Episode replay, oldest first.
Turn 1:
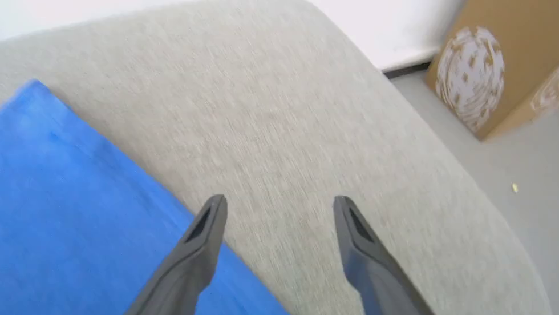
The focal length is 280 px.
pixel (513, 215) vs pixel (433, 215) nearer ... Pixel (433, 215)
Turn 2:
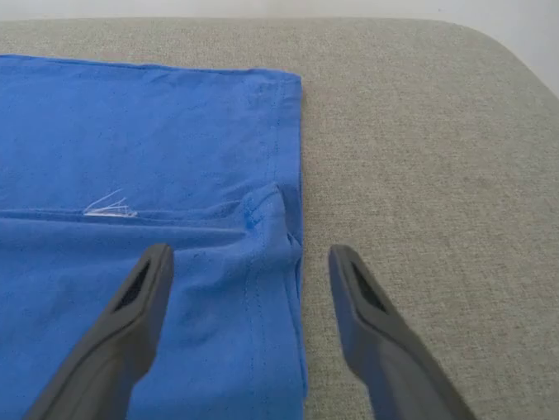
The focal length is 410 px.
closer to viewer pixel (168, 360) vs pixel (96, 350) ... Pixel (96, 350)
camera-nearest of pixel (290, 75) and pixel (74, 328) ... Pixel (74, 328)
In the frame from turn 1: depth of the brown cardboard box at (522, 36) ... 53.8 centimeters
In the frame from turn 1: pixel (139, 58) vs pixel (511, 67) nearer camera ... Pixel (139, 58)
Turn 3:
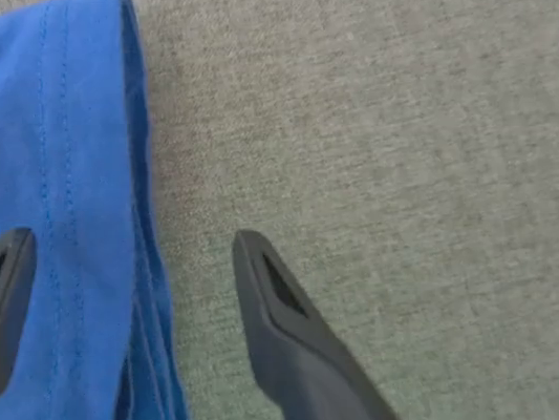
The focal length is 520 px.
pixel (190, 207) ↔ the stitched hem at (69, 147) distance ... 3.4 centimeters
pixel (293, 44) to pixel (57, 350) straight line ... 9.6 centimeters
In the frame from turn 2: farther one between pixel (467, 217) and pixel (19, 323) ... Pixel (467, 217)
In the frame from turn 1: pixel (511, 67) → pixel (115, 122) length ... 73.1 centimeters
